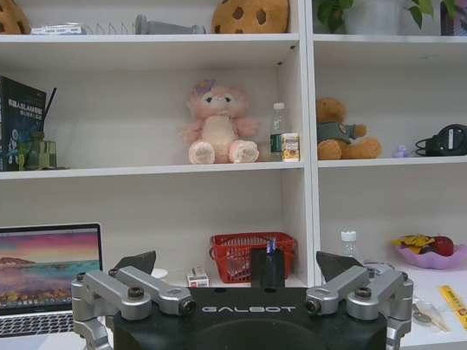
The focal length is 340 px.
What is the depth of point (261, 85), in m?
1.147
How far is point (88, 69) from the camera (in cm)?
107.9
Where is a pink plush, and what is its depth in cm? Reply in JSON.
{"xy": [217, 107], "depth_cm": 101.5}
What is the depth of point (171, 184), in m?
1.127
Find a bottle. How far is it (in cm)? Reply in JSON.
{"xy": [279, 126], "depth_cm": 101.0}
